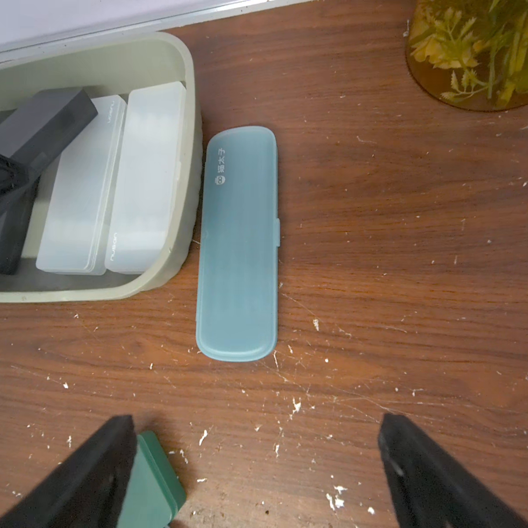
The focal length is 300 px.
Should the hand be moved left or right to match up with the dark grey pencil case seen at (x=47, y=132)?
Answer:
Confirmed: left.
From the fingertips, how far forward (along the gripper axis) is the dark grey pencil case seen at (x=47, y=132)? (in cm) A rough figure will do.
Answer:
I'd say 29 cm.
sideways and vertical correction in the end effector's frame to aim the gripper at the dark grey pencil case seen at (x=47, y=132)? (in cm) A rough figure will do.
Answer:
It's 22 cm left and 6 cm up.
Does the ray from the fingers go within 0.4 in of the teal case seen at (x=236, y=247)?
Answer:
no
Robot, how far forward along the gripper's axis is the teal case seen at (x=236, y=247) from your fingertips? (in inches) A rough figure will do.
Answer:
About 8 in along the axis.
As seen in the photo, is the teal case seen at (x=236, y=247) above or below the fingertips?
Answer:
The teal case seen at (x=236, y=247) appears above the fingertips in the photo.
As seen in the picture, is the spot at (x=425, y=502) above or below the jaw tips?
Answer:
The spot at (x=425, y=502) appears below the jaw tips in the picture.
